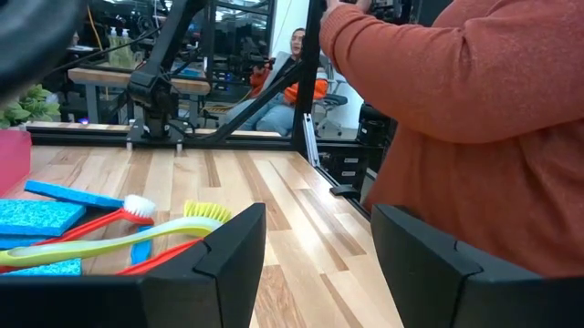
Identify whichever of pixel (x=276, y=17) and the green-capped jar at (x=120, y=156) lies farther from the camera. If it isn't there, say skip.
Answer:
skip
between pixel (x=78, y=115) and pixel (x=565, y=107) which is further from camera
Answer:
pixel (x=78, y=115)
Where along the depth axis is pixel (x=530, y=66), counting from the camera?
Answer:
25.5 cm
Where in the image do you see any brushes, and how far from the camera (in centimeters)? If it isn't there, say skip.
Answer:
(x=119, y=242), 33.3 cm
